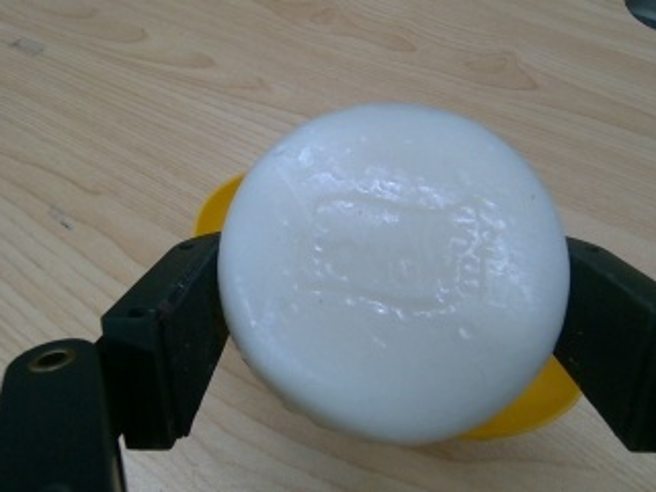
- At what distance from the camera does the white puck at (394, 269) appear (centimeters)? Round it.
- 7 cm from the camera.
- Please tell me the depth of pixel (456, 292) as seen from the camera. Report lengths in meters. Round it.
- Estimated at 0.07 m.
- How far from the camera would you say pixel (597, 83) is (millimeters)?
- It's 224 mm away.
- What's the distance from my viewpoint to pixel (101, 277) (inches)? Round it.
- Its depth is about 8 in.
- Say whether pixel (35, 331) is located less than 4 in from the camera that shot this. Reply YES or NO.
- NO
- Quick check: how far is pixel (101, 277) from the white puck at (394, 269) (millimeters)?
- Approximately 176 mm.
